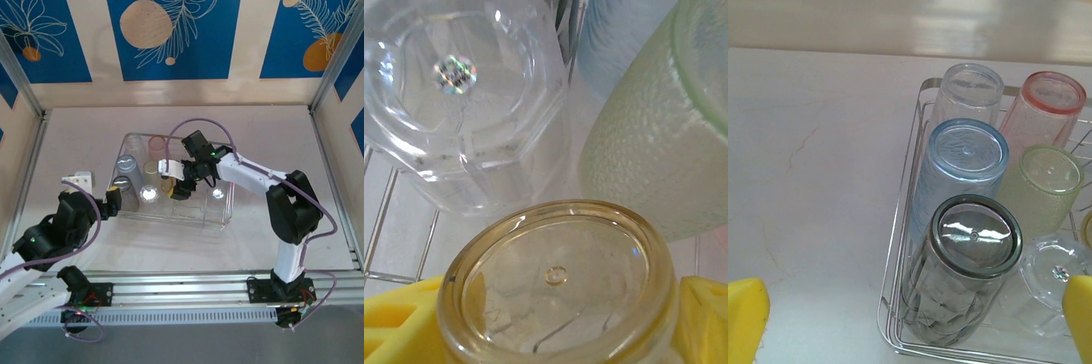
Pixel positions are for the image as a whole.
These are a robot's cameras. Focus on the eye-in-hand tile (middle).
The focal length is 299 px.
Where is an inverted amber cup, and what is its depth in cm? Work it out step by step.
Location: (552, 281)
Endpoints: (443, 281), (675, 281)
Size in pixels = 675 − 443 = 232 px
True size ≈ 5.9 cm
Distance = focal length × true size / size in pixels = 299 × 5.9 / 232 = 7.6 cm
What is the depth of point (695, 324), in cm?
7.8
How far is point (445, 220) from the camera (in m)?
0.187
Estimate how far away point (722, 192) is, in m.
0.081
